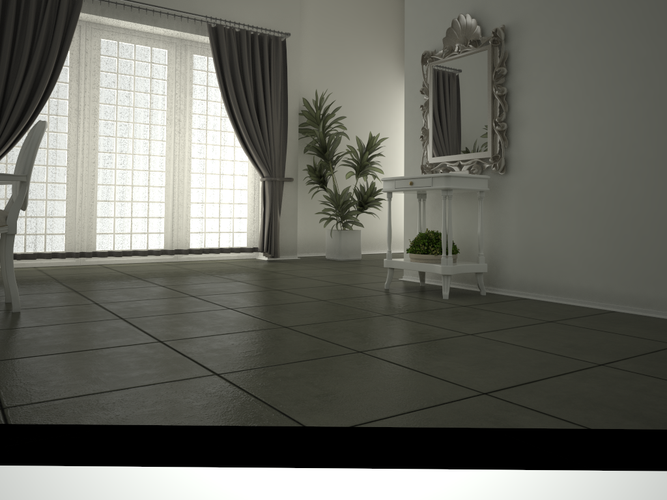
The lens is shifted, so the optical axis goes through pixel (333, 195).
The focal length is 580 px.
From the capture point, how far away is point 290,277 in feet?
16.1

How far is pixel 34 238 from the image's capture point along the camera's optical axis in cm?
529

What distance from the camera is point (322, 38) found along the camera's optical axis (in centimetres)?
762

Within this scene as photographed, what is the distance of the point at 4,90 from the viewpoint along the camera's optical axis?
517cm

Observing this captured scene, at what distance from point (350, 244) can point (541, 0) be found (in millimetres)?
3786

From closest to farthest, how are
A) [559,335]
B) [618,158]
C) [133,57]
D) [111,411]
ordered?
[111,411]
[559,335]
[618,158]
[133,57]

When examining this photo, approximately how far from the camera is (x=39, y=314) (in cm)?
300

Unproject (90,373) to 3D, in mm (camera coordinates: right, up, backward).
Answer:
(-798, -585, -1892)

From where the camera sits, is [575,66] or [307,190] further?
[307,190]

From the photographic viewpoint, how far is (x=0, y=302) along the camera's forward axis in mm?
3377

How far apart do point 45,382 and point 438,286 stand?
306 cm

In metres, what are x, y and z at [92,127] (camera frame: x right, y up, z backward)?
(-2.35, 0.66, -5.61)

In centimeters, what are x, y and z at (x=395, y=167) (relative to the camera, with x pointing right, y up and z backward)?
(90, 40, -828)

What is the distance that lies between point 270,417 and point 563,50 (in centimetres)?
302

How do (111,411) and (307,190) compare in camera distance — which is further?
(307,190)

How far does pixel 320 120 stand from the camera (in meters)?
7.09

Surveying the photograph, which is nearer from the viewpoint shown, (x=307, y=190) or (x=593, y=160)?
(x=593, y=160)

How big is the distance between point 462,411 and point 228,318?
1619mm

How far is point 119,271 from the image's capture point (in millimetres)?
5221

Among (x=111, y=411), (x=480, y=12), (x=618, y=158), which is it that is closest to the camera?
(x=111, y=411)

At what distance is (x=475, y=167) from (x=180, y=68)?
11.7 ft

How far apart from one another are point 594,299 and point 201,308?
228cm

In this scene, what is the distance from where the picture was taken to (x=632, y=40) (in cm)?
323
